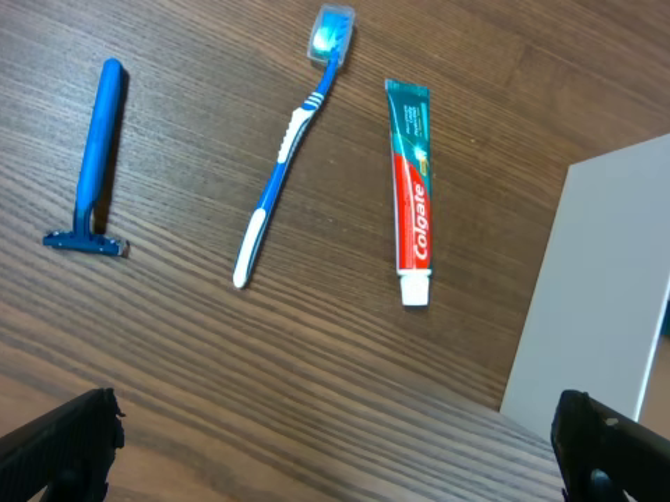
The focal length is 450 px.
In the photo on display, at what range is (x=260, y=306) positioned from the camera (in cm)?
28.1

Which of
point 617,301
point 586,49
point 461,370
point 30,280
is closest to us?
point 617,301

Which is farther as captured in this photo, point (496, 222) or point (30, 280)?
point (496, 222)

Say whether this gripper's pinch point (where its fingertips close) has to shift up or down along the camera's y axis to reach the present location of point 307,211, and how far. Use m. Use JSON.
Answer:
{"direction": "up", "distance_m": 0.059}

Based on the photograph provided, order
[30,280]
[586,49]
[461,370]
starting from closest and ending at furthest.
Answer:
[30,280] < [461,370] < [586,49]

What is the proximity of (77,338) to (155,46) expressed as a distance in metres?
0.181

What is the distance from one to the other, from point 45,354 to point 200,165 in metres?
0.142

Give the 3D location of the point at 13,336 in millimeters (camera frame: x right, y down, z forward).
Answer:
(-183, 49, 257)

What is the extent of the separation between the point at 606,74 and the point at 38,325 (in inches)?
16.29

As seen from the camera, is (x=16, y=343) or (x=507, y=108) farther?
(x=507, y=108)

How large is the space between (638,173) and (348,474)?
0.822 ft

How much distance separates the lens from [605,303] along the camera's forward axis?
246mm

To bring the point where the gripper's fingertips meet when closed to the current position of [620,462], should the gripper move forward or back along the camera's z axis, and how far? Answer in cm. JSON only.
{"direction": "back", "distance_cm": 2.2}

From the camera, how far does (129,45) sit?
0.897ft

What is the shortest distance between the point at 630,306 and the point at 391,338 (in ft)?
0.443

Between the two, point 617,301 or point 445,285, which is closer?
point 617,301

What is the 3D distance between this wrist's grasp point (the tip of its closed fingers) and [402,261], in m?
0.193

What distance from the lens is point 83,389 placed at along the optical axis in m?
0.263

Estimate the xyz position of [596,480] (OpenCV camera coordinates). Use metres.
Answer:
(0.048, 0.042, 0.082)

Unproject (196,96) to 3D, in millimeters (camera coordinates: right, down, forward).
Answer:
(-85, -95, 279)

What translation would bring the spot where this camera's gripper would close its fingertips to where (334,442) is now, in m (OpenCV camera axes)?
(0.000, 0.088, 0.192)

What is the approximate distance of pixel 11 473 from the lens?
0.215 feet

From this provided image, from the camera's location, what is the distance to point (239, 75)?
0.284 meters

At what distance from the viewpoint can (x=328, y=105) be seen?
0.960 feet

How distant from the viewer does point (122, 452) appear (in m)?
0.266

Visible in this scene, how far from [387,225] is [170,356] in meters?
0.157

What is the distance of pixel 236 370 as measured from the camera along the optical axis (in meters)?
0.278
